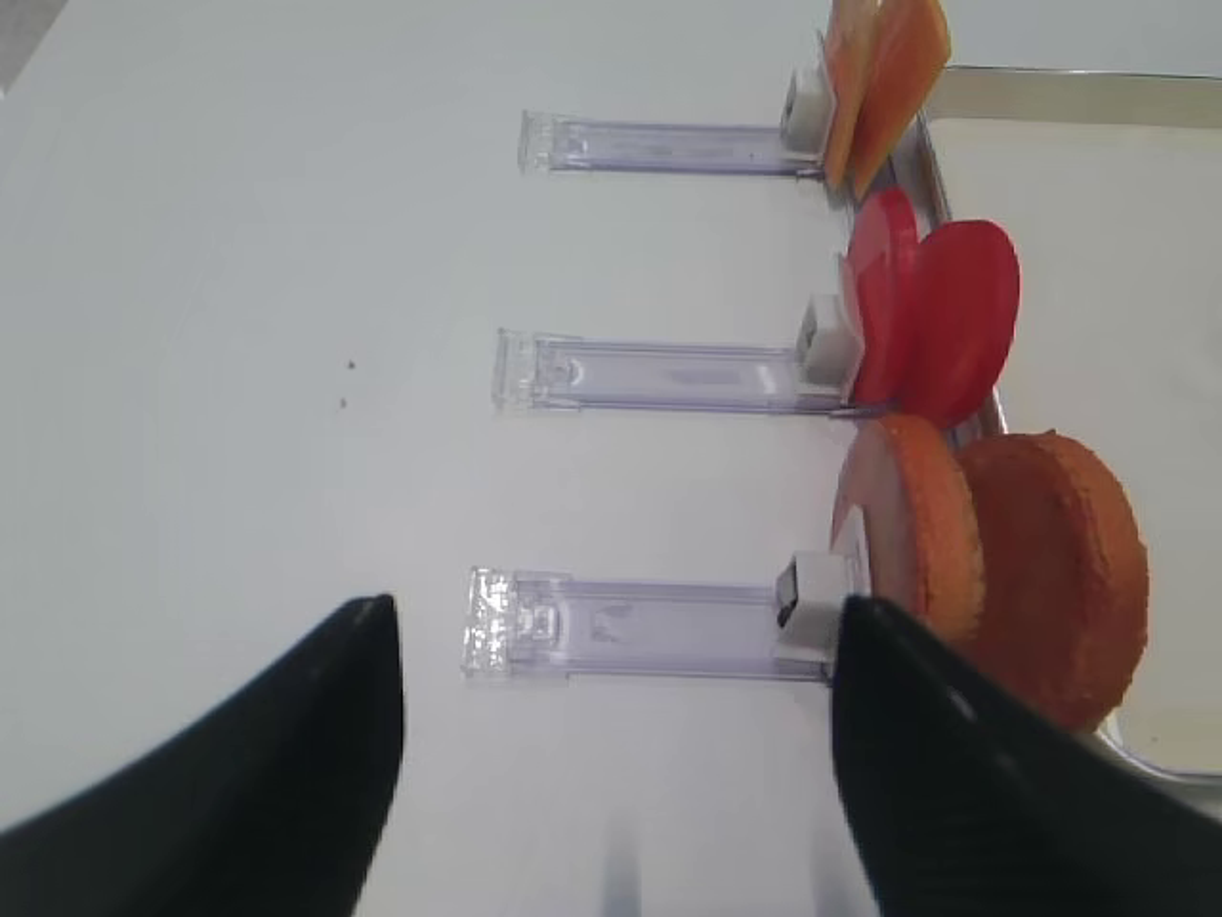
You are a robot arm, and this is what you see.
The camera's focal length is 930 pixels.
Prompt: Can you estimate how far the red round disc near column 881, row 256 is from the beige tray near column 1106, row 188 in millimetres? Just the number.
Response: 199

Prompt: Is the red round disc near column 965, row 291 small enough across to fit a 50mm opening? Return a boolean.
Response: True

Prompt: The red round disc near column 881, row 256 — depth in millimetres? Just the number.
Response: 350

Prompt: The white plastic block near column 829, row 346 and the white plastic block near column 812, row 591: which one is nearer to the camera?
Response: white plastic block near column 812, row 591

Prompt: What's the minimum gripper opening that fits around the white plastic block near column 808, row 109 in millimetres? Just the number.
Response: 24

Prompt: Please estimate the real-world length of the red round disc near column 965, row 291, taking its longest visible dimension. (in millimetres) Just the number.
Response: 75

